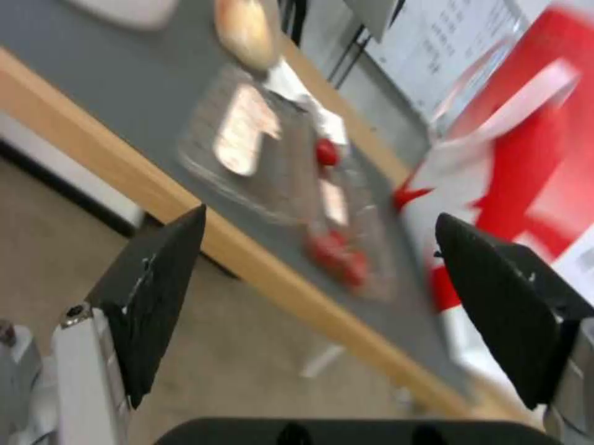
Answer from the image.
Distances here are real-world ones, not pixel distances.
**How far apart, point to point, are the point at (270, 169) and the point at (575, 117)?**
0.311 m

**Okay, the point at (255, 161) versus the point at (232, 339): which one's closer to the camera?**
The point at (255, 161)

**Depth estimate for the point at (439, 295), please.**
0.382 m

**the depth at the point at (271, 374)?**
1.182 m

